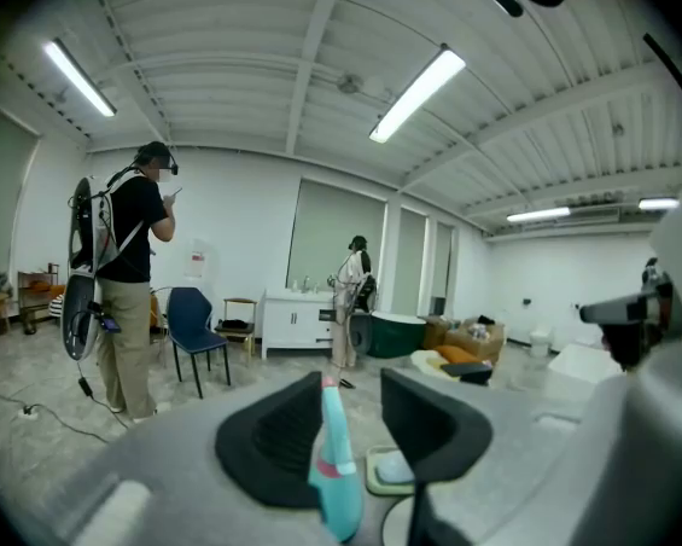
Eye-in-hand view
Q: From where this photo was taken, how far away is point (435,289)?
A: Point (435,289) sits about 357 cm away.
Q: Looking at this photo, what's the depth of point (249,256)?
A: Estimated at 229 cm.
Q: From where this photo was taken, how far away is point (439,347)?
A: I'd say 205 cm.
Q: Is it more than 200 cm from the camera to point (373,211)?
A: Yes.
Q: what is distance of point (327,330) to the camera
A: 212 cm from the camera.
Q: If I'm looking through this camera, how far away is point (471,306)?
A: It's about 377 cm away.
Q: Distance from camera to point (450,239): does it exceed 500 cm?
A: No.
